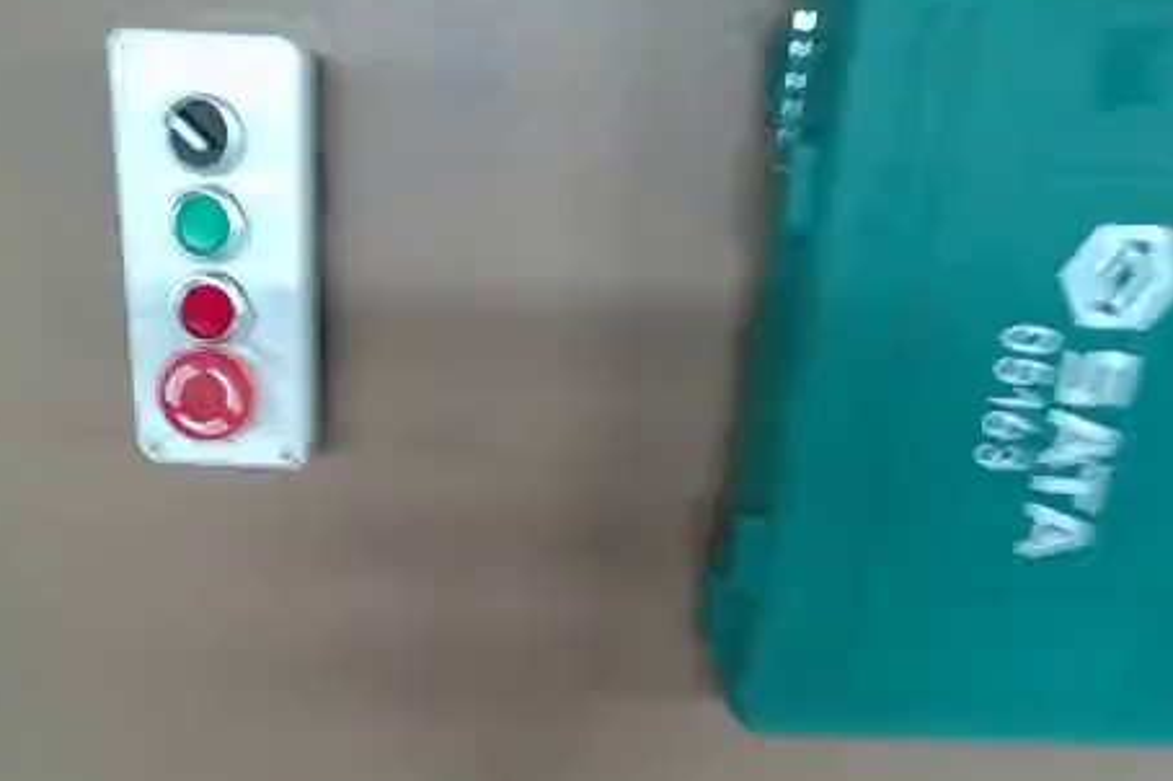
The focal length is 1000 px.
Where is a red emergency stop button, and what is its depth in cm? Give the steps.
Location: (202, 394)
Edges: (158, 394), (257, 394)
Span in the image = 257 − 158 = 99 px
True span ≈ 3.9 cm
Distance from the camera = focal length × true span / span in the image = 1000 × 3.9 / 99 = 39.4 cm
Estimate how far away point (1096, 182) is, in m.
0.381
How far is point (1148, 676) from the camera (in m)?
0.463
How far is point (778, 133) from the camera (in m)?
0.422
